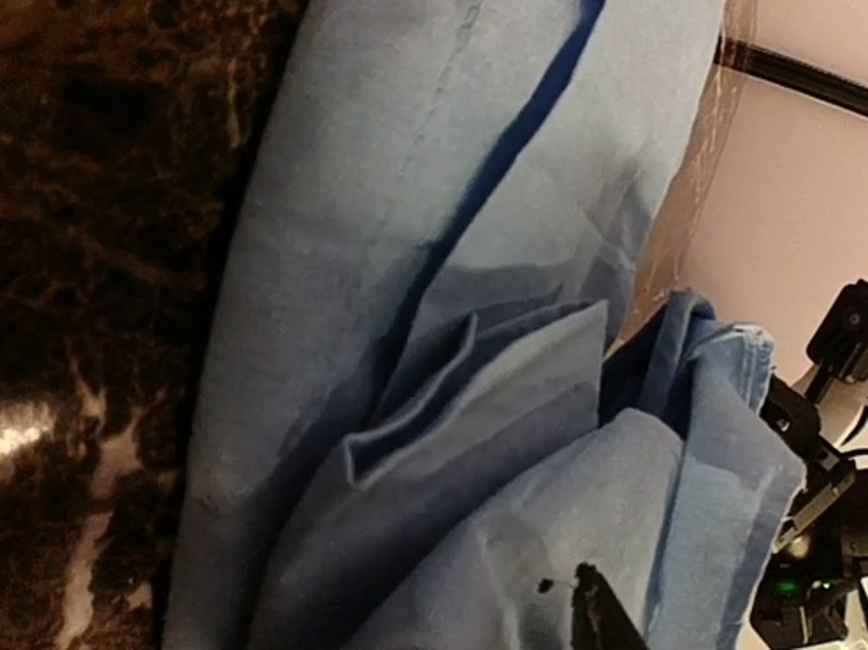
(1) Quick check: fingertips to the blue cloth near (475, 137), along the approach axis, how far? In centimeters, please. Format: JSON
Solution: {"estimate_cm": 3.6}
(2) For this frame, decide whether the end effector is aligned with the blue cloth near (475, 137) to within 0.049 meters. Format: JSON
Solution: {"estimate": false}
